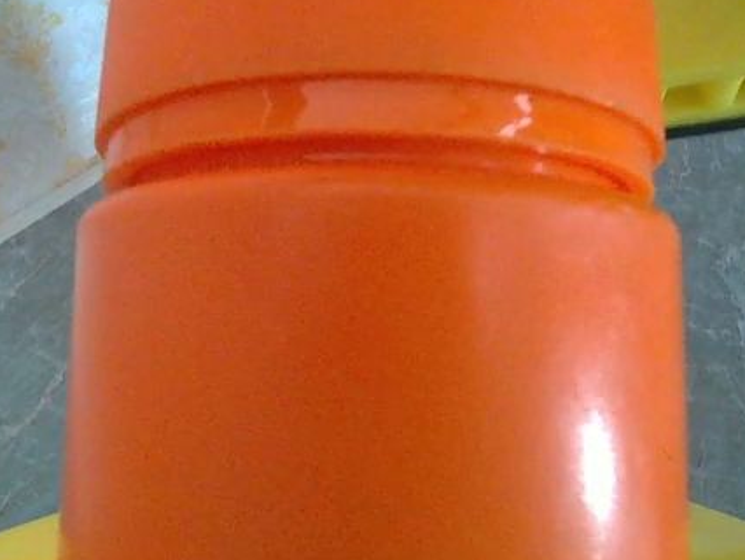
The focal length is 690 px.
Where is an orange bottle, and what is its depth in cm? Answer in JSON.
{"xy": [376, 424], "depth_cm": 4.8}
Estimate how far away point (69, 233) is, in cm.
46.2
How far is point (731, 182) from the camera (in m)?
0.501
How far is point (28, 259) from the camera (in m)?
0.444
